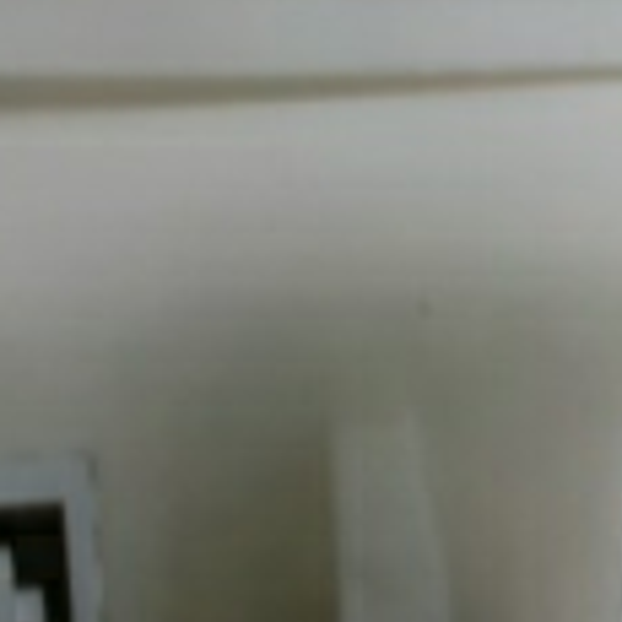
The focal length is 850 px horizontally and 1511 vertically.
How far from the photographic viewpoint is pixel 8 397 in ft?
0.35

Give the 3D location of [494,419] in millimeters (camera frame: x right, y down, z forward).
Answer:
(24, 8, 109)

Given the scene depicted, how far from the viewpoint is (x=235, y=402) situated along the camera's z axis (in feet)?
0.35

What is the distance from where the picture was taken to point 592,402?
0.357ft

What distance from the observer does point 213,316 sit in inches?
4.16

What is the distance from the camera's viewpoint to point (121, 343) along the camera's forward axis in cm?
10.6

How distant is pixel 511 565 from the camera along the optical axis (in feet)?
0.37

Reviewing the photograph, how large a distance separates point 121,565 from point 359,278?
0.123ft

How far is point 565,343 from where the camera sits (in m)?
0.11

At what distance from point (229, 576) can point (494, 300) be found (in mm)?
40

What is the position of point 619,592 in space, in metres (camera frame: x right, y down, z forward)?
(0.041, 0.021, 0.114)

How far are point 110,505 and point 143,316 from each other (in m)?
0.01

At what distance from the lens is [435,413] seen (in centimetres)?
10.9

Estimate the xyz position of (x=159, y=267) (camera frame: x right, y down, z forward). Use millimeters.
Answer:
(-18, -3, 104)

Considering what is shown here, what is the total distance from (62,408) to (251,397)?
0.02m

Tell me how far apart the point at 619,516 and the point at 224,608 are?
52 mm

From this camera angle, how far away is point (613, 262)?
0.10m
